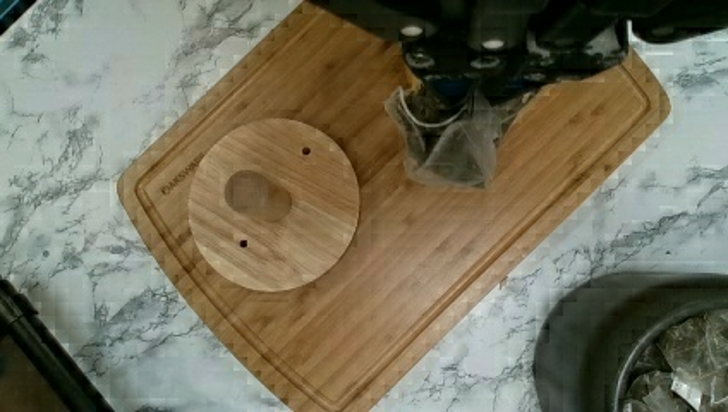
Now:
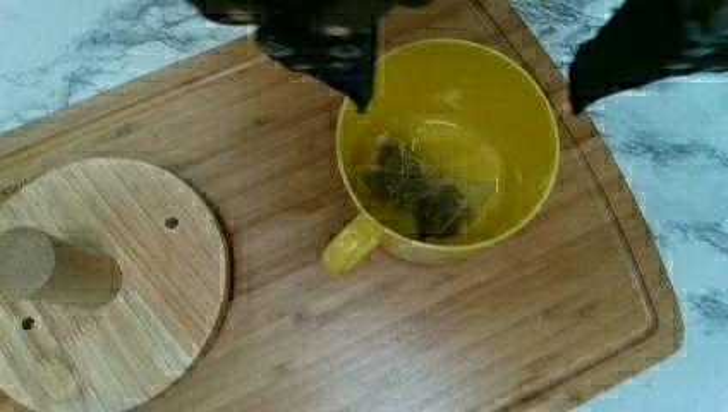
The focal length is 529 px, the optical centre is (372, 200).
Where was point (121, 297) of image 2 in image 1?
[294, 207]
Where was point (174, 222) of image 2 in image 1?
[307, 150]
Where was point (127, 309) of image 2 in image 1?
[302, 212]
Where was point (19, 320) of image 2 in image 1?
[237, 243]
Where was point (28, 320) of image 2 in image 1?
[242, 241]
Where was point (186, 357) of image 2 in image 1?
[351, 227]
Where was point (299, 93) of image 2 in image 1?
[348, 36]
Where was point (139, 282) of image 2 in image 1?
[302, 194]
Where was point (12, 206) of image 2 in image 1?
[199, 178]
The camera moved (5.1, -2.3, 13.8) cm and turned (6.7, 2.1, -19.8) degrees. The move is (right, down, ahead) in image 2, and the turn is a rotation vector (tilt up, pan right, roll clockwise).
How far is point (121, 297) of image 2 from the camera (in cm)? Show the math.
Same point in image 1: (294, 207)
Lens distortion: small
Corrected for the turn = (294, 207) rotated by (-6.7, -2.1, 19.8) degrees = (266, 238)
Parallax in x = 266 - 121 = 145 px
Pixels from centre = 266 - 372 = -106 px
Depth = (focal length · move right - pixels from centre · move ahead) / parallax = (529 · 5.1 - (-106) · 13.8) / 145 = (2697.9 - (-1462.8)) / 145 = 4160.7 / 145 = 28.7 cm
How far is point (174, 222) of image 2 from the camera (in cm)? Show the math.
Same point in image 1: (307, 150)
Lens distortion: small
Corrected for the turn = (307, 150) rotated by (-6.7, -2.1, 19.8) degrees = (298, 188)
Parallax in x = 298 - 174 = 124 px
Pixels from centre = 298 - 372 = -74 px
Depth = (focal length · move right - pixels from centre · move ahead) / parallax = (529 · 5.1 - (-74) · 13.8) / 124 = (2697.9 - (-1021.2)) / 124 = 3719.1 / 124 = 30.0 cm
